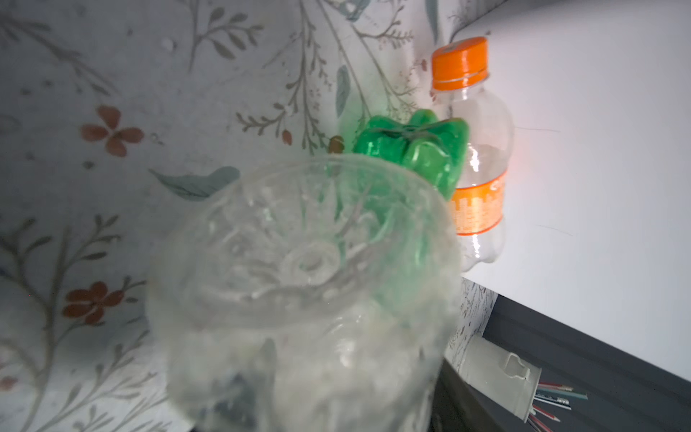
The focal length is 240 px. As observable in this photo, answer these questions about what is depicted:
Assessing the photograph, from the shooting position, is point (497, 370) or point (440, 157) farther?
point (497, 370)

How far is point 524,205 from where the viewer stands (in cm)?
19.8

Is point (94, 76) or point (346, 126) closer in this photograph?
point (94, 76)

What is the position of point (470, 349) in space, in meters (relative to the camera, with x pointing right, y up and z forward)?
(0.245, -0.245, 0.479)

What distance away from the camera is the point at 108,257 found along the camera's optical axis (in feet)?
0.250

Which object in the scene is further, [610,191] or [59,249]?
[610,191]

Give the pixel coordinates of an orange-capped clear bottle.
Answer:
(475,157)

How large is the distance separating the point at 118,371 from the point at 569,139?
0.249 metres

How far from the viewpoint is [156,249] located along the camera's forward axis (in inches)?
3.32

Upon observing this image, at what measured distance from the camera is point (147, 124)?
7.5 cm

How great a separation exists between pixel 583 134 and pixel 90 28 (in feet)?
0.738

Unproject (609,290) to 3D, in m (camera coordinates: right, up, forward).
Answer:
(0.211, -0.055, 0.194)

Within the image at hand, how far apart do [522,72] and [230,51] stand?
16.4cm

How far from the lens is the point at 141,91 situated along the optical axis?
0.239 feet

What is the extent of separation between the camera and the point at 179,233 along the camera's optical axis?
0.088m

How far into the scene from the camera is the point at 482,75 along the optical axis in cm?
13.6

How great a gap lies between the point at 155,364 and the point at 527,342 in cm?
74.6

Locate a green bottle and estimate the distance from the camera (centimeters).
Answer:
(415,149), 10.7 centimeters

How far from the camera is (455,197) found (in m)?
0.166
